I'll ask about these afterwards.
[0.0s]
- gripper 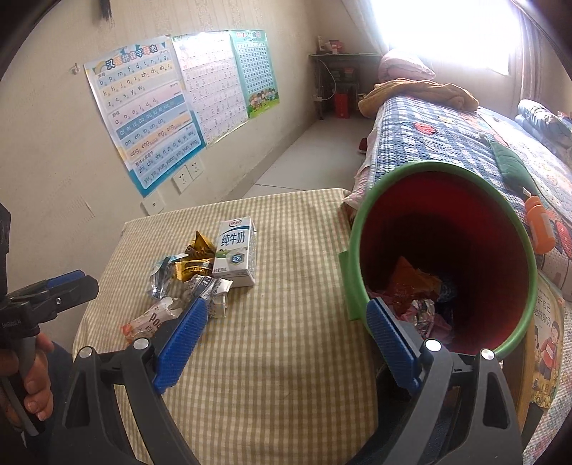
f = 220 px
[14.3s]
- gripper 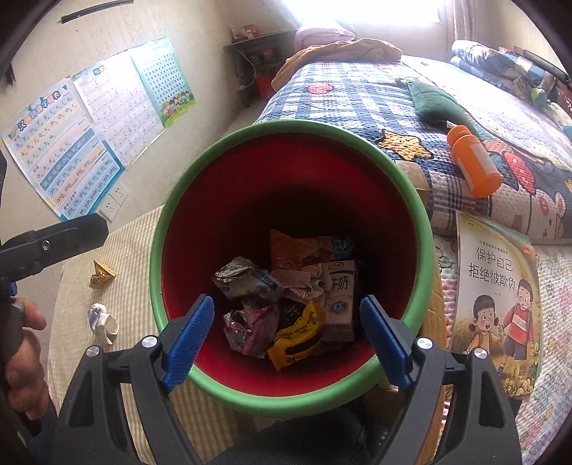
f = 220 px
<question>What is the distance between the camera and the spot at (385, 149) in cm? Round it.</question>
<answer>29 centimeters</answer>
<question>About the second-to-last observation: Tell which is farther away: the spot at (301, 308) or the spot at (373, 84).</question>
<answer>The spot at (373, 84)</answer>
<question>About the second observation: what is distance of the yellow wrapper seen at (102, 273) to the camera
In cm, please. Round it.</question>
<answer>29 centimeters</answer>
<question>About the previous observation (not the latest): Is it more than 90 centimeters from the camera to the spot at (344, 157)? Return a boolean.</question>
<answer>True</answer>
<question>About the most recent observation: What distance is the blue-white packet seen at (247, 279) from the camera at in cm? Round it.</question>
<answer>26 centimeters</answer>
